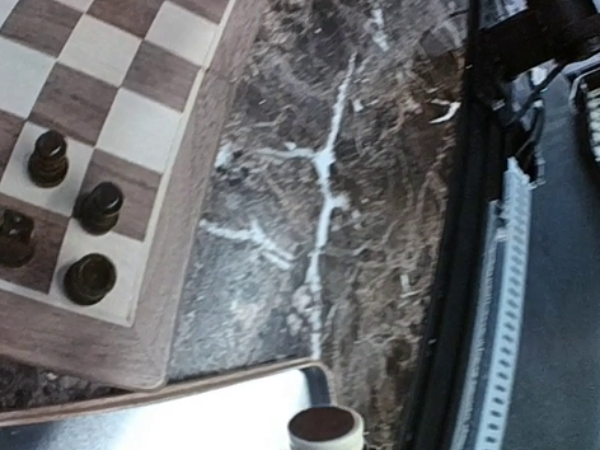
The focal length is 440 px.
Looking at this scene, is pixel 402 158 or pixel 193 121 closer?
pixel 193 121

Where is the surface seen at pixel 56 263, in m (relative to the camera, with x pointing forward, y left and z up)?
(0.141, 0.088, -0.013)

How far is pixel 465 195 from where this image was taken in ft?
1.117

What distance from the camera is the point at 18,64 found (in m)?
0.144

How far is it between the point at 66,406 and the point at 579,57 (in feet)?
1.567

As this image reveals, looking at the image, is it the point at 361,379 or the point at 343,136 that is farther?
the point at 343,136

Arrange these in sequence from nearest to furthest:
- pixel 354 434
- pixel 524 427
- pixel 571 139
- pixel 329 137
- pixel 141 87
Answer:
pixel 354 434, pixel 141 87, pixel 329 137, pixel 524 427, pixel 571 139

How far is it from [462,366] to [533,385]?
0.121 meters

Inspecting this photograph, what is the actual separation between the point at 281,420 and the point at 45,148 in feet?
0.532

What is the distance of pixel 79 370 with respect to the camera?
0.138m

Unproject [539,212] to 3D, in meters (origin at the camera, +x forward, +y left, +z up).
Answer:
(0.421, -0.257, 0.014)

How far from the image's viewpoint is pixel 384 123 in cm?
30.1

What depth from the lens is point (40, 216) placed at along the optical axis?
14.1 cm

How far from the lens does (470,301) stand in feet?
1.035

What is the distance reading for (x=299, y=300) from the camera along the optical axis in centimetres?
22.8

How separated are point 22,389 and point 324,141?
0.690 feet

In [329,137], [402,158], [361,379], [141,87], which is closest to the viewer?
[141,87]

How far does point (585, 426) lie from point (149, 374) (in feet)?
1.688

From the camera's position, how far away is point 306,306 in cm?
23.0

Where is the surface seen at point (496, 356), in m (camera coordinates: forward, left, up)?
(0.319, -0.159, -0.107)

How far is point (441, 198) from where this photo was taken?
0.322 metres

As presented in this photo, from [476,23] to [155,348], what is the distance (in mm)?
482

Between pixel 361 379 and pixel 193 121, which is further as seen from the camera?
pixel 361 379
